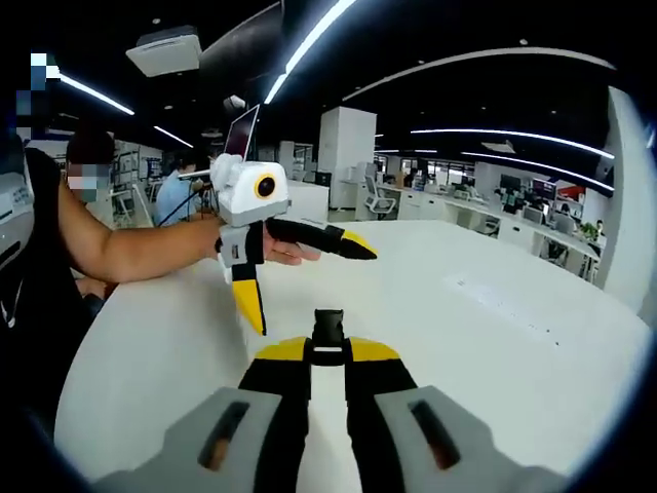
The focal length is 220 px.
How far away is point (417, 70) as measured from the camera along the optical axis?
2227mm

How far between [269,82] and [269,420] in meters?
4.581

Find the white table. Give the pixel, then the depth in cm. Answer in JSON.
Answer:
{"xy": [494, 338], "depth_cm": 20.3}

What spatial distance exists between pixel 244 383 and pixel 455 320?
281 mm

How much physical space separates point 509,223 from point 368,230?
198.0 cm

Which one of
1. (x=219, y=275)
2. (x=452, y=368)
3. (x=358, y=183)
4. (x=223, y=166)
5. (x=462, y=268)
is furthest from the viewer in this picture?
(x=358, y=183)

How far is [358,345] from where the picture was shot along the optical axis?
0.335 ft

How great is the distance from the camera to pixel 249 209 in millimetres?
226

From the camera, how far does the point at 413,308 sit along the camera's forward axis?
0.280m

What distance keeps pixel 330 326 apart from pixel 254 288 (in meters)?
0.073

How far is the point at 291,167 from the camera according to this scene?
5594mm

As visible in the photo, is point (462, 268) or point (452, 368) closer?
point (452, 368)

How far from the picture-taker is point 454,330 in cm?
23.1

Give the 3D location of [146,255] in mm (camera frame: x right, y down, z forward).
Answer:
(-300, 15, 266)

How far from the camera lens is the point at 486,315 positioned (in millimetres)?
251

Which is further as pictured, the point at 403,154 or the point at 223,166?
the point at 403,154

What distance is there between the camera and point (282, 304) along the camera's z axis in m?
0.281

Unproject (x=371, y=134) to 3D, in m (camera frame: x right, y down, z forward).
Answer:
(1.036, -2.668, 4.607)
